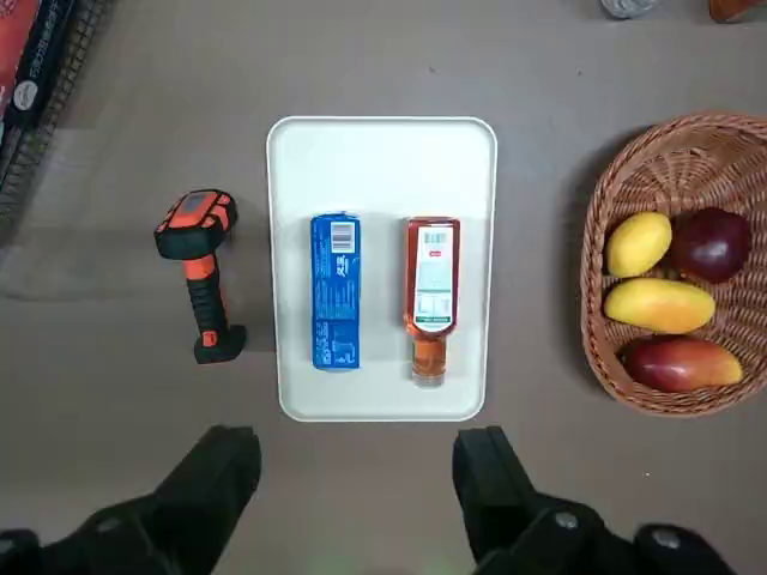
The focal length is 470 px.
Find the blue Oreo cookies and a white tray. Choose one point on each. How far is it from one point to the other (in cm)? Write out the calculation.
Blue Oreo cookies: at (337, 291), depth: about 51.7 cm
White tray: at (381, 145), depth: about 53.7 cm
Gap in the image plane: about 17.7 cm
Depth gap = 53.7 - 51.7 = 2.0 cm
Distance = sqrt(gap in the image plane^2 + depth gap^2) = sqrt(17.7^2 + 2.0^2) = 17.8 cm
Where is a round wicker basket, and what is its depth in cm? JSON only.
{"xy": [599, 250], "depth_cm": 50.7}
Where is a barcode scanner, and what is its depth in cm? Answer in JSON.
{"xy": [200, 268], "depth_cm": 48.8}
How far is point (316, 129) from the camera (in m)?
0.533
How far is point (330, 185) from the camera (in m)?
0.547
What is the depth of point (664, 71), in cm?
52.1
